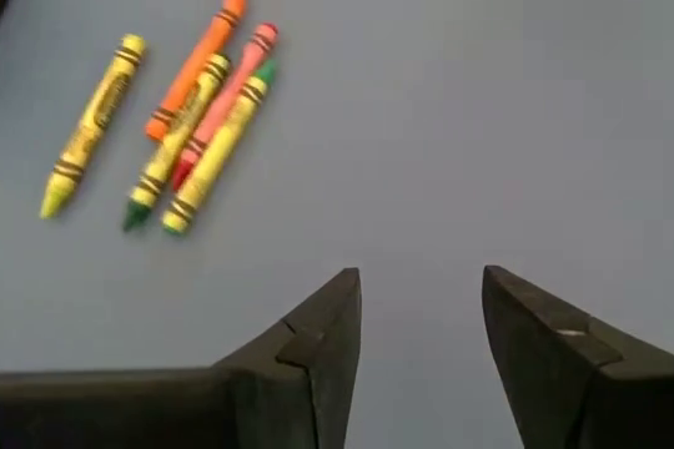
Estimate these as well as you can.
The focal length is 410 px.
> Would the orange crayon located at (160, 120) sit on the left once the photo is rotated through 180 degrees?
No.
> If the column index for the yellow crayon located at (71, 164) were accidentally copied from the red crayon located at (260, 45), would it be too large or too small, with columns numbered left to right?
Too large.
> If I stand where the camera is, which way do I move my hand to go from the yellow crayon located at (71, 164) to the red crayon located at (260, 45), right or left?
Right.
